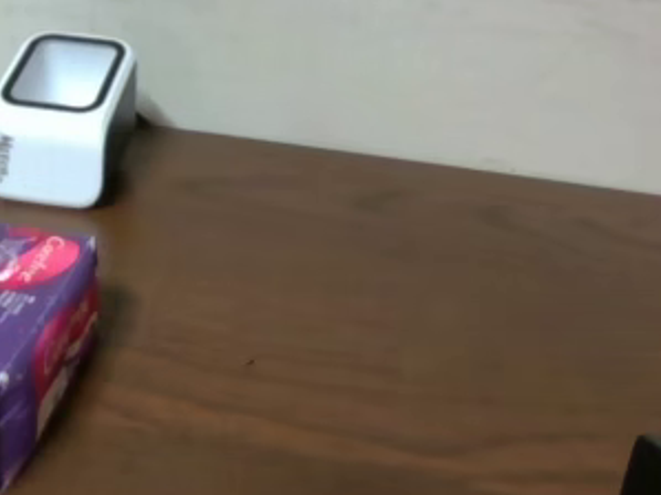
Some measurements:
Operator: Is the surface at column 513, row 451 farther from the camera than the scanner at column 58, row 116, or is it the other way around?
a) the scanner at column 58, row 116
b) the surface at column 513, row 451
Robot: a)
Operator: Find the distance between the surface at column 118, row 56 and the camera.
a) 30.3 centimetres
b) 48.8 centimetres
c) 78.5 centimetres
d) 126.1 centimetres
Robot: b)
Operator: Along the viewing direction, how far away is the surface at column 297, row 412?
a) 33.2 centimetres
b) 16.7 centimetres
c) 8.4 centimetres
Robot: a)
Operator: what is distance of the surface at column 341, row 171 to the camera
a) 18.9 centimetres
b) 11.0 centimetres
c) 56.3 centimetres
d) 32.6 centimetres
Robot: c)
